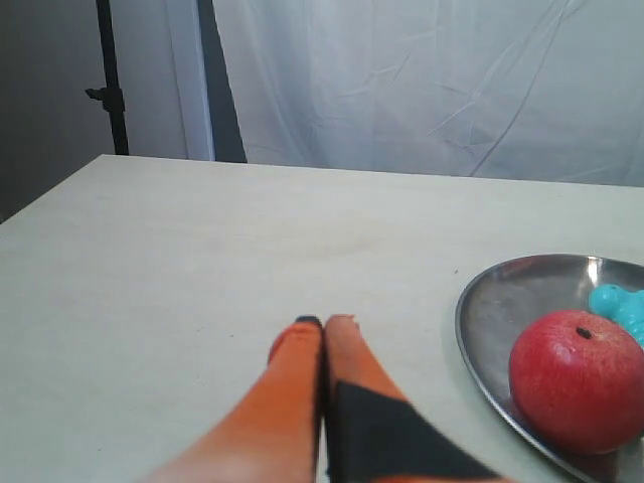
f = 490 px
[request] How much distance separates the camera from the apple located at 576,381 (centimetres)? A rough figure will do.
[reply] 29 centimetres
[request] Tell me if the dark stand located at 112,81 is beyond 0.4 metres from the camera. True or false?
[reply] true
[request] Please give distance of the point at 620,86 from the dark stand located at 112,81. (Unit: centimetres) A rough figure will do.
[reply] 76 centimetres
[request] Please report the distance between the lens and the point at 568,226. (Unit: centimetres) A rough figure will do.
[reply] 56 centimetres
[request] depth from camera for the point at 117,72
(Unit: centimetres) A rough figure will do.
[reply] 78 centimetres
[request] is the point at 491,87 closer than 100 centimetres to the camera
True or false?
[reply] true
